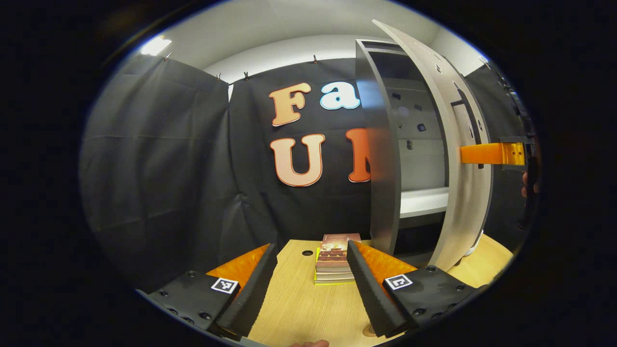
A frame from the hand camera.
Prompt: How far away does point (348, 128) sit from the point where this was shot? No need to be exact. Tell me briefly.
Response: Maybe 31 in.

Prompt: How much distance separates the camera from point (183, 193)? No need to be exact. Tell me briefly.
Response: Close to 23 in.

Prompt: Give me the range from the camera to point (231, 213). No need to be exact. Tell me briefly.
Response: Roughly 33 in from the viewpoint.

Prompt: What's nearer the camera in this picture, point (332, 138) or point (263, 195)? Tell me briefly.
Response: I'd say point (332, 138).

